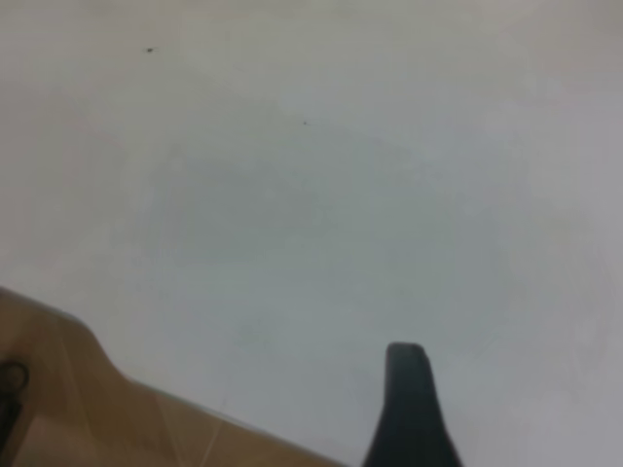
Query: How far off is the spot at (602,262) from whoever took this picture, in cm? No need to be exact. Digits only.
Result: 48
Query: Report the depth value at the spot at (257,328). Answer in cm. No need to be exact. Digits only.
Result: 43
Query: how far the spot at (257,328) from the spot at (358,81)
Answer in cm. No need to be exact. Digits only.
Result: 25
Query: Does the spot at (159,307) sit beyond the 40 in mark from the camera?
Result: No
